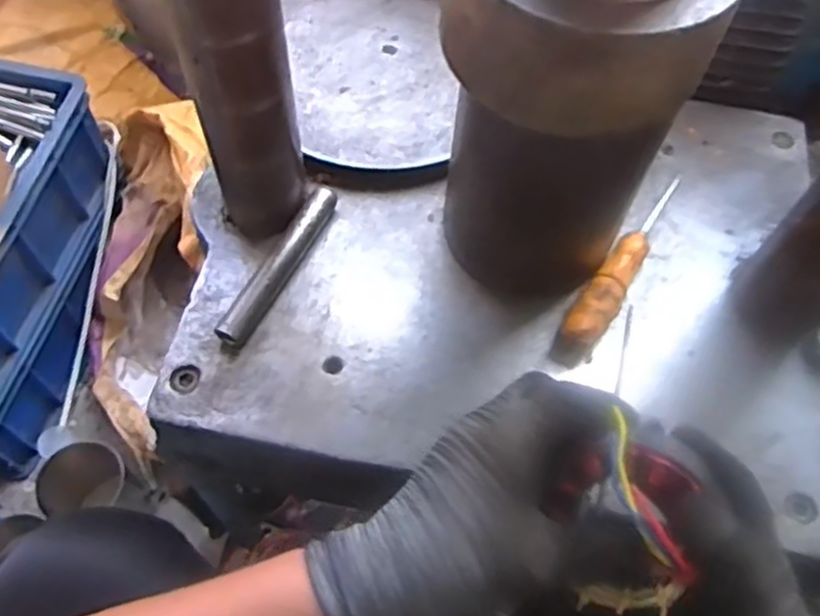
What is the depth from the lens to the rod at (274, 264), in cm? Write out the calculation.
Edge pixels: (332, 191), (225, 342)
Real size across the line of sight ≈ 13.8 cm
Apparent size = √((332 - 225)² + (342 - 191)²) = 185 px
Focal length ≈ 730 px
Distance from the camera = focal length · real size / apparent size = 730 · 13.8 / 185 = 54.5 cm
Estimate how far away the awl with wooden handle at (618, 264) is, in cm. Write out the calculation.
Edge pixels: (678, 183), (551, 357)
Real size across the line of sight ≈ 16.3 cm
Apparent size = √((678 - 551)² + (357 - 183)²) = 215 px
Distance from the camera = focal length · real size / apparent size = 730 · 16.3 / 215 = 55.3 cm
